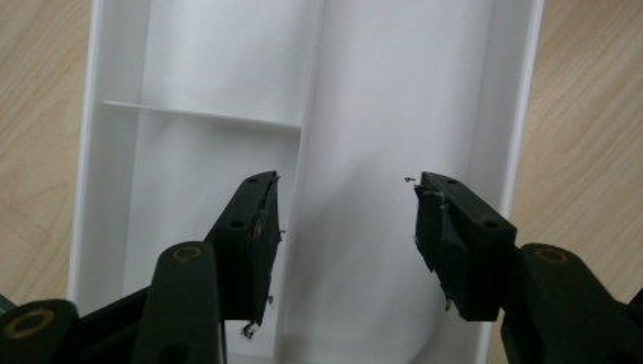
camera to the point at (x=314, y=72) distance pls
(in cm) Digits only. 14.6
Find the depth of the point at (x=334, y=172). (in cm) Digits only. 15.2
Say how far the white tray at pixel (x=504, y=114) is from the point at (x=314, y=72). (in cm) Digits only. 8.1
What's the camera depth reading for the white tray at pixel (x=504, y=114) (cm)? Digits only. 13.2
How much distance separates the camera from the point at (x=164, y=140) (cm)? Digits only. 15.0
distance from the point at (x=164, y=140) to the point at (x=226, y=257) (cm)? Digits only. 9.7
